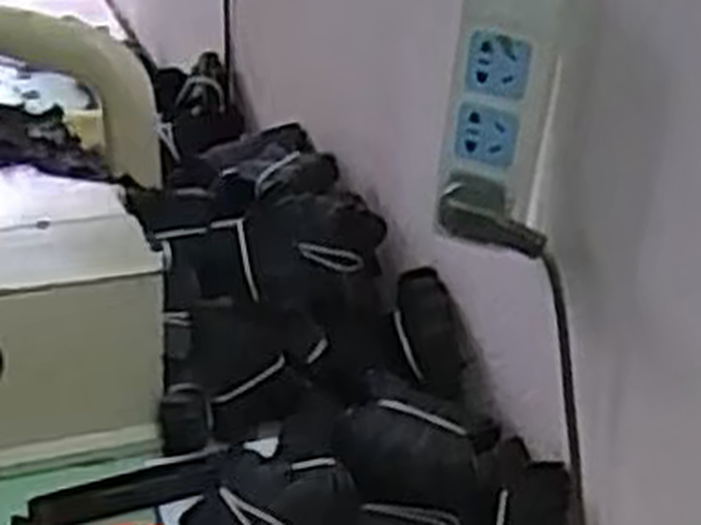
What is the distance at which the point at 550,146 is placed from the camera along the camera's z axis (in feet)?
2.232

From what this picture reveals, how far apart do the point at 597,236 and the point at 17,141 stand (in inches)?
20.40

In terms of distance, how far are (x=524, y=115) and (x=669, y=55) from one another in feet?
0.274

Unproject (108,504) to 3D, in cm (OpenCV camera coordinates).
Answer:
(-16.1, 16.2, 81.1)

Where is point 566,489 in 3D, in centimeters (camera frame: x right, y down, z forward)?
(12.6, 13.3, 72.8)

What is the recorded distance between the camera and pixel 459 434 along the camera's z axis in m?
0.784

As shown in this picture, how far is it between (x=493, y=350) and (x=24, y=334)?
1.029ft

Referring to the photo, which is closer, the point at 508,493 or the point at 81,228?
the point at 508,493

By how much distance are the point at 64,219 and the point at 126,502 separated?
0.717ft

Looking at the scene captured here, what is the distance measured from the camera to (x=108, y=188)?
0.934 meters

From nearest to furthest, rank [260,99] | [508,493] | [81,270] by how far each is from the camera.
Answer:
[508,493]
[81,270]
[260,99]

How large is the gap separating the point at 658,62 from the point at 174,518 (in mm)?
423

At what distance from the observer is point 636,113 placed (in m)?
0.637

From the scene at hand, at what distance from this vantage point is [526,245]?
2.205 ft

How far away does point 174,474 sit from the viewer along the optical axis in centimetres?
82.9

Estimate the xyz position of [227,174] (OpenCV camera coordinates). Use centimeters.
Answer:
(-10.2, -7.3, 101.0)

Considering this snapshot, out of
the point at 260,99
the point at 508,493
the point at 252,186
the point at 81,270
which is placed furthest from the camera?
the point at 260,99

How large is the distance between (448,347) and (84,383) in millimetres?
254

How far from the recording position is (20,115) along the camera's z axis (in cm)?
103.4

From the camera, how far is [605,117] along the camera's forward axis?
65.4 cm

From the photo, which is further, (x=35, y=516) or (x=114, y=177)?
(x=114, y=177)

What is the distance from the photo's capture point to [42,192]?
3.043ft
